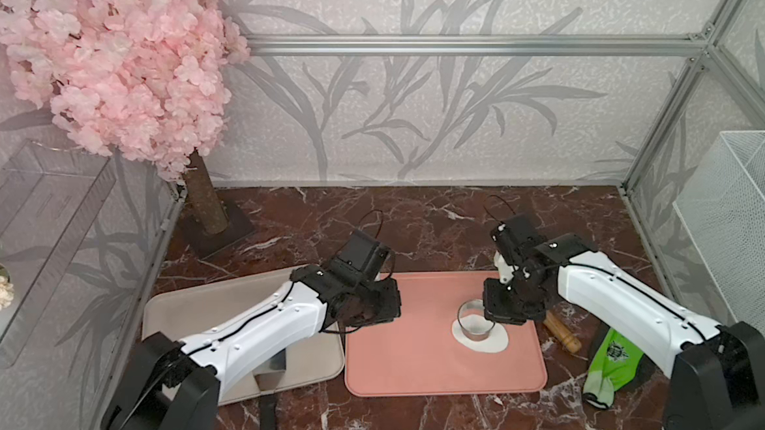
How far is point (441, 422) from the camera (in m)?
0.86
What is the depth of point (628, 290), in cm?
55.1
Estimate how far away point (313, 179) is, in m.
1.27
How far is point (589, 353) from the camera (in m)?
0.94
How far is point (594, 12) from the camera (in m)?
0.94
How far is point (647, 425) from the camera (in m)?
0.85
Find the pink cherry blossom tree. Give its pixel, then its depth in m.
(134, 54), 0.700 m
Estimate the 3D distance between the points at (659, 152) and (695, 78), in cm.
19.9
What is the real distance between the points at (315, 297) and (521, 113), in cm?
74.7
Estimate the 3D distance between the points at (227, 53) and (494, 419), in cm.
83.6
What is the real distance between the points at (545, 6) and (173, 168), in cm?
78.0
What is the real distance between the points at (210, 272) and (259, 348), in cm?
59.7
